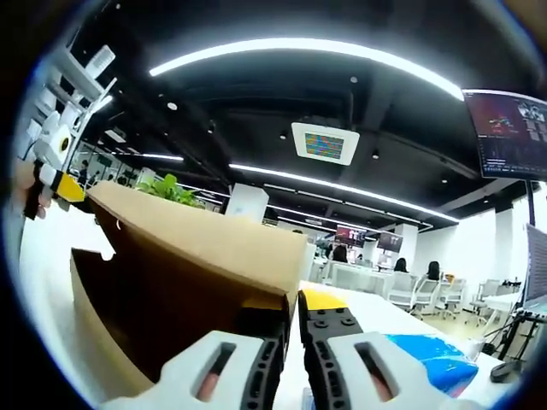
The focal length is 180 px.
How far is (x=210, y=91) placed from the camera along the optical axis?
2.12 m

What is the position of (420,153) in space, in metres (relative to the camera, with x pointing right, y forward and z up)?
(2.158, 2.235, 0.887)

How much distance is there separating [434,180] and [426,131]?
1.43 metres

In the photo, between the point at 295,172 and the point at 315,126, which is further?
the point at 295,172

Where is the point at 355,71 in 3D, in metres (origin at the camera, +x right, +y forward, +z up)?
(0.742, 1.456, 1.508)

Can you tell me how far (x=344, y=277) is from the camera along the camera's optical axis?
3.813ft

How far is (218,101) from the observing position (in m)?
2.31

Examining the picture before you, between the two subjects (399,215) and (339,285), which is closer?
(339,285)

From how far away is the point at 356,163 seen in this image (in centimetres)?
310.7

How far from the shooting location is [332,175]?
378.5cm

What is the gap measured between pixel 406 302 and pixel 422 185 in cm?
236.7

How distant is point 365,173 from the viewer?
3.33 meters

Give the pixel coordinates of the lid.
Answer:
[188,239]

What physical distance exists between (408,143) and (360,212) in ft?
9.31

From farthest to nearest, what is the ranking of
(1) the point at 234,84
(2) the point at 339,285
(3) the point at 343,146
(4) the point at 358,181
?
(4) the point at 358,181
(3) the point at 343,146
(1) the point at 234,84
(2) the point at 339,285

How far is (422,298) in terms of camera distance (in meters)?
2.21

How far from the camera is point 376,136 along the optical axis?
7.557 ft

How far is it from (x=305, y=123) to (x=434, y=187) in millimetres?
3048
